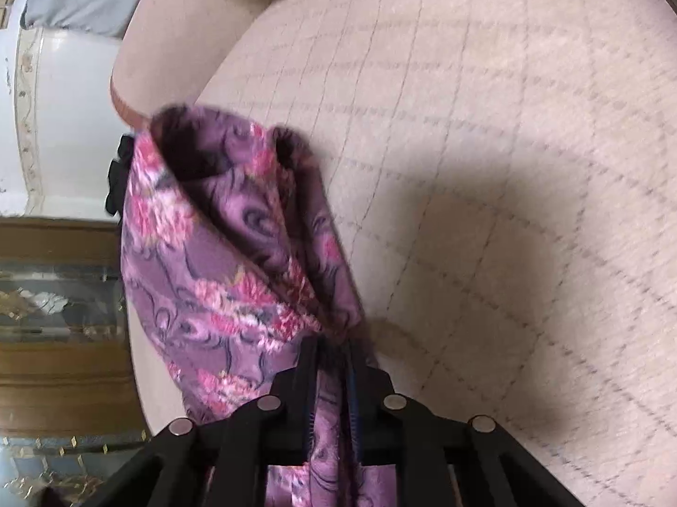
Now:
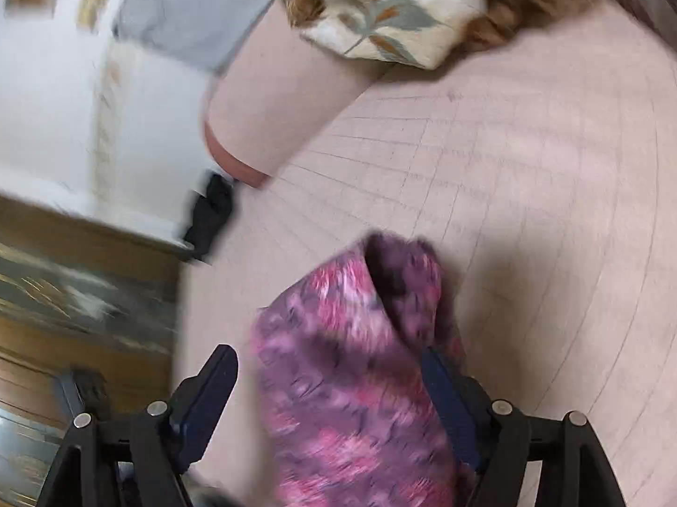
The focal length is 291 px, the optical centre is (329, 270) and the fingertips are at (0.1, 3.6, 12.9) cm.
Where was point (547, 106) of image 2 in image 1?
out of view
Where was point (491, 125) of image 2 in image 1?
out of view
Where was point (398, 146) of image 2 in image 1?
[277, 50]
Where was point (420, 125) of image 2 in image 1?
[298, 24]
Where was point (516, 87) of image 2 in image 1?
out of view
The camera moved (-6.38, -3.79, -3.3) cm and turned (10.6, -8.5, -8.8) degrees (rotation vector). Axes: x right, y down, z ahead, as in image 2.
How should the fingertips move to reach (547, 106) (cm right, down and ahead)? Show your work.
In image 1: out of view, so can't triangulate
Depth ≈ 15.6 cm
Right of the camera ≈ 17.7 cm
Down from the camera ≈ -13.3 cm
From the fingertips = (right, down, depth) − fingertips = (17.7, -13.3, 15.6) − (0.1, 3.6, 12.9) = (17.6, -16.9, 2.7) cm
Between the fingers? no
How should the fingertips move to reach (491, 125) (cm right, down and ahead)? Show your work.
In image 1: out of view, so can't triangulate
Depth ≈ 20.4 cm
Right of the camera ≈ 14.3 cm
Down from the camera ≈ -12.8 cm
From the fingertips = (right, down, depth) − fingertips = (14.3, -12.8, 20.4) − (0.1, 3.6, 12.9) = (14.2, -16.4, 7.5) cm
Between the fingers? no
